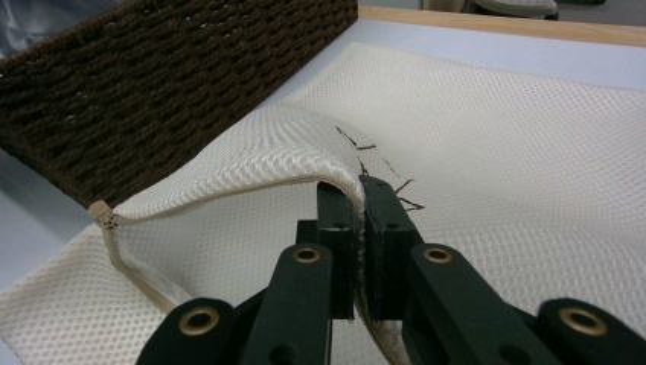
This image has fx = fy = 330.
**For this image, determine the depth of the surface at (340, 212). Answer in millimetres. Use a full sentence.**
The distance from the camera to the surface at (340, 212) is 87 mm.

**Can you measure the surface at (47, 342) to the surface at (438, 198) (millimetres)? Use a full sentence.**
The straight-line distance between the surface at (47, 342) and the surface at (438, 198) is 227 mm.

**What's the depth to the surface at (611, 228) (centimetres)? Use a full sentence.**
Relative to the camera, the surface at (611, 228) sits at a depth of 18.3 cm.

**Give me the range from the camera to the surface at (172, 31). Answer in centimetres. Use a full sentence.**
In this image, the depth of the surface at (172, 31) is roughly 23.3 cm.

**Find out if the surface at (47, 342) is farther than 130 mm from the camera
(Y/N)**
Y.

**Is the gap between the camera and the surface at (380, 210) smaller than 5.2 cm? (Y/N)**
N.

